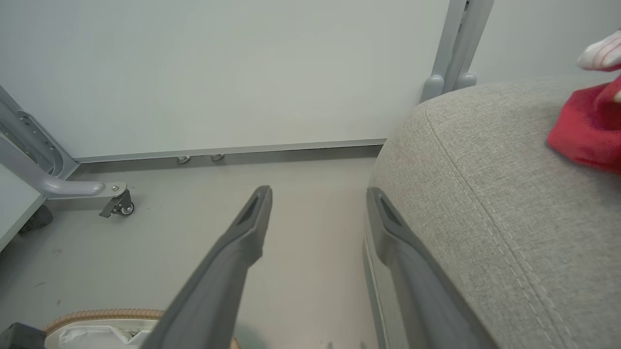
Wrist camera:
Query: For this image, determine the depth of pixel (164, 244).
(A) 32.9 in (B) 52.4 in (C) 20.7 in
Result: (C)
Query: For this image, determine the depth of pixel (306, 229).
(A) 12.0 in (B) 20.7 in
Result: (B)
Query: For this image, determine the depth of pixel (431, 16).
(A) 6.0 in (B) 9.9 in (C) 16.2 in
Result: (C)
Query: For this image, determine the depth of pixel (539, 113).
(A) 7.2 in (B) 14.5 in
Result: (A)
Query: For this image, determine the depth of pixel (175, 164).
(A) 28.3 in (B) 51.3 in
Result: (A)
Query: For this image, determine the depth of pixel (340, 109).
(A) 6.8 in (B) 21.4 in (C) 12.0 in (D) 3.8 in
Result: (B)
